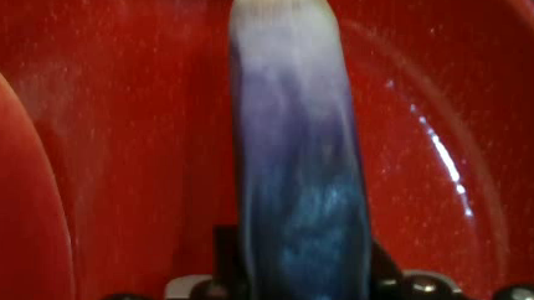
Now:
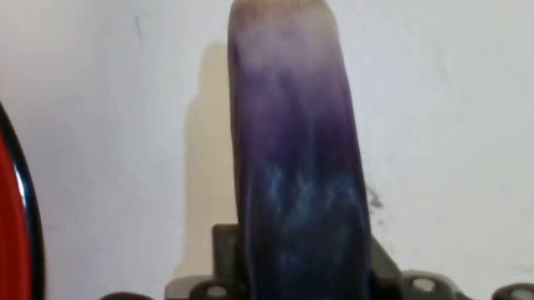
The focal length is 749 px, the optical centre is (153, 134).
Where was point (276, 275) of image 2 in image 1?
moved
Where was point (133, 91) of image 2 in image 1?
out of view
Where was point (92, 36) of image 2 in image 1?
out of view
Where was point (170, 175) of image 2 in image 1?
out of view
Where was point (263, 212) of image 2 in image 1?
moved
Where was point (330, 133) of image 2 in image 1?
moved
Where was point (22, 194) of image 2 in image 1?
out of view
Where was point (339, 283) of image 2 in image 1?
moved
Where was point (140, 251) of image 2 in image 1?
out of view
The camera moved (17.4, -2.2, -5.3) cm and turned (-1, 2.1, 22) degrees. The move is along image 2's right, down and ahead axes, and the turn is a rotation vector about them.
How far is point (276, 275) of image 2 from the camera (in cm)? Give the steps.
Same point in image 1: it moved, so can't triangulate
Depth ≈ 14.2 cm
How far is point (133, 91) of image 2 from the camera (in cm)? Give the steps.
Same point in image 1: out of view, so can't triangulate
Depth ≈ 28.7 cm
